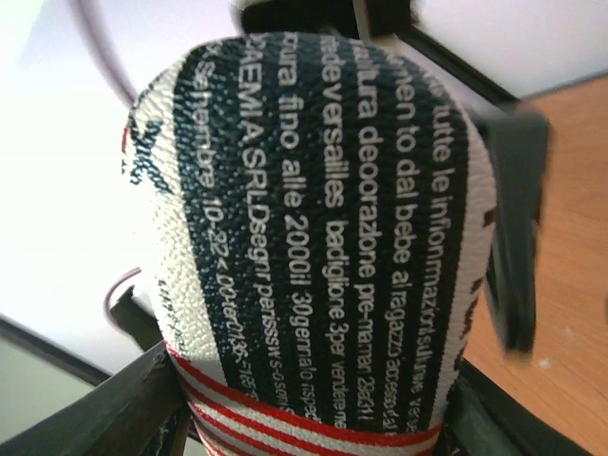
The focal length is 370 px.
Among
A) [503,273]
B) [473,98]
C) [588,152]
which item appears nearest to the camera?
[503,273]

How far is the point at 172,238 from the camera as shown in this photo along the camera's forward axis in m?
0.058

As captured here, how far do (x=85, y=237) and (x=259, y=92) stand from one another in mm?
992

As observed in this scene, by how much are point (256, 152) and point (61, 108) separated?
2.956 ft

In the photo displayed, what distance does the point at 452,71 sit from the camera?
2.584 feet

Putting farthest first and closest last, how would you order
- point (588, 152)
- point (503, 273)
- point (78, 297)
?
point (78, 297), point (588, 152), point (503, 273)

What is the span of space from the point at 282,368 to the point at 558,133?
24.33 inches

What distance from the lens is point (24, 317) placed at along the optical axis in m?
1.035

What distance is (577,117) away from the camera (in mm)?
513

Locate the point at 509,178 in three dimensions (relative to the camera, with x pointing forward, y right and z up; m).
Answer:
(0.106, 0.059, 0.014)

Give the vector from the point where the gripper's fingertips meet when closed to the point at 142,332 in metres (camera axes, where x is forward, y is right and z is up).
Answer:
(0.274, -0.163, -0.073)

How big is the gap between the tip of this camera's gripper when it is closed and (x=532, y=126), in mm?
96

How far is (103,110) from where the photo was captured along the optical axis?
76.7 cm

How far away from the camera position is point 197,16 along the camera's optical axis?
732 mm

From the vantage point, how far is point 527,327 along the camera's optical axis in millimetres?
88

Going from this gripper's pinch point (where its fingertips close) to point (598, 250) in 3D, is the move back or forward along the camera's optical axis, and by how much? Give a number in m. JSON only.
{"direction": "forward", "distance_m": 0.270}

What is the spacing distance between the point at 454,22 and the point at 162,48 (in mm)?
563

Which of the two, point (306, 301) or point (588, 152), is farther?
point (588, 152)

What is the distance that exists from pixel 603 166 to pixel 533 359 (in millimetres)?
236

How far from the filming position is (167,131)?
0.172 feet

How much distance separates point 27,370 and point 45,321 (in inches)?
12.03

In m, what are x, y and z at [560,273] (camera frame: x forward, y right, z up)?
(0.393, 0.274, -0.050)

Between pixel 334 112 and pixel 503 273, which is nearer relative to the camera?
pixel 334 112

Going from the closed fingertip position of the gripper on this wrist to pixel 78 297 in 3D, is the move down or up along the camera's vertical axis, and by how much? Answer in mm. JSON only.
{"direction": "down", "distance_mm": 160}

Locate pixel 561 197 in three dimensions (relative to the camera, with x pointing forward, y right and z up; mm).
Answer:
(453, 318, 36)

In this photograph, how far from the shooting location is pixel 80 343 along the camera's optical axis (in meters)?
1.065

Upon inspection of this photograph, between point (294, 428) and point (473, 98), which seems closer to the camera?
point (294, 428)
